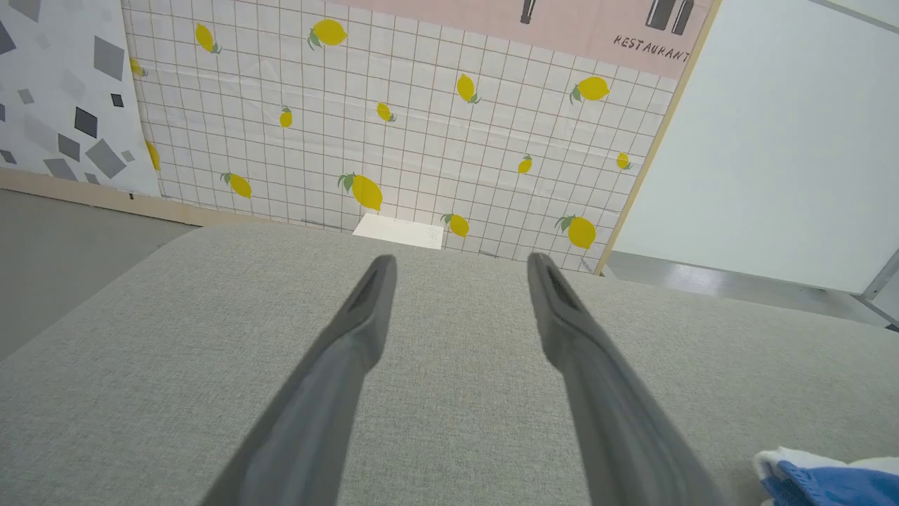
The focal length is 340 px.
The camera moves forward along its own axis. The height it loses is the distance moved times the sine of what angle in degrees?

About 30°.

